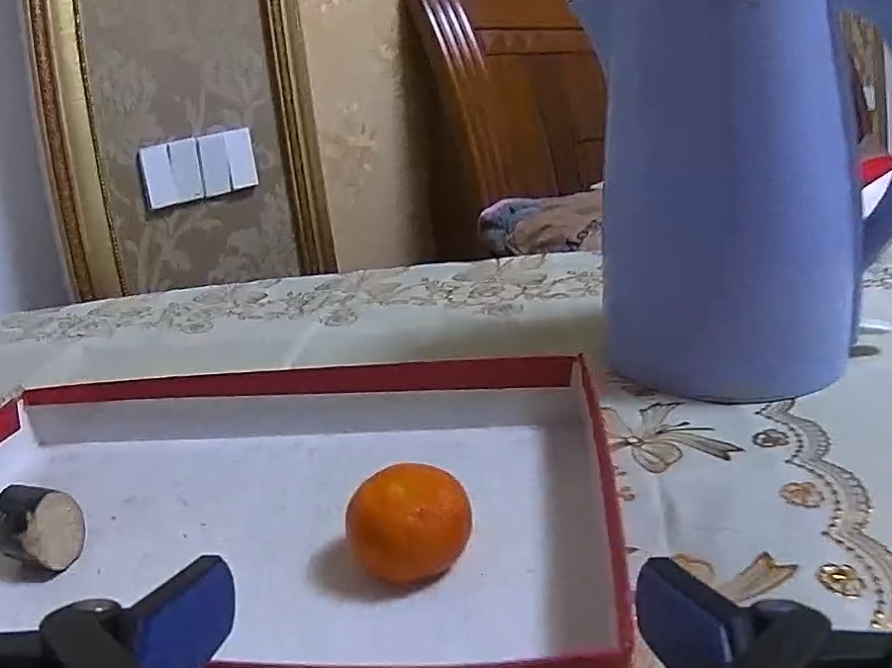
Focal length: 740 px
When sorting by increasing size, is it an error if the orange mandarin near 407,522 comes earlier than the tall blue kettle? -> No.
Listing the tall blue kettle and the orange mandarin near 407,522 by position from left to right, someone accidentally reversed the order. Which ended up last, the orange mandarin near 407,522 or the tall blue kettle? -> The orange mandarin.
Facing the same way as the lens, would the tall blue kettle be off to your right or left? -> Right.
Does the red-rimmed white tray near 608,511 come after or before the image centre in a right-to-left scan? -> Before.
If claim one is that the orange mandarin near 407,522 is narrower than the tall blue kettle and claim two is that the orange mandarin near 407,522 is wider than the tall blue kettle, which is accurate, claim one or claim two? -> Claim one.
